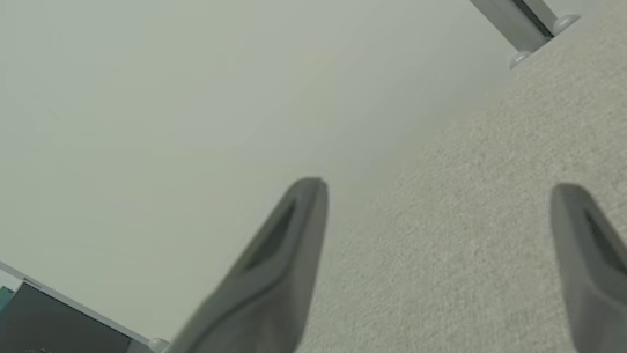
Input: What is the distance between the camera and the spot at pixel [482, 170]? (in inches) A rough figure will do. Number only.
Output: 13
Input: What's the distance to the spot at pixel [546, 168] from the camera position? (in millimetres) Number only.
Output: 271
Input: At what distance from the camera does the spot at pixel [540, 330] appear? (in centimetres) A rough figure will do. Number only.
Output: 21
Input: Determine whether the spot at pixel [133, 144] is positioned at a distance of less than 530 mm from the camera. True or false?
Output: false
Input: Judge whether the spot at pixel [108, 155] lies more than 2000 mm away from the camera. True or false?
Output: false
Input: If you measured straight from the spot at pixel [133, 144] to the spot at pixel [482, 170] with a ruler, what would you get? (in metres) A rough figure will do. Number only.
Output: 0.70
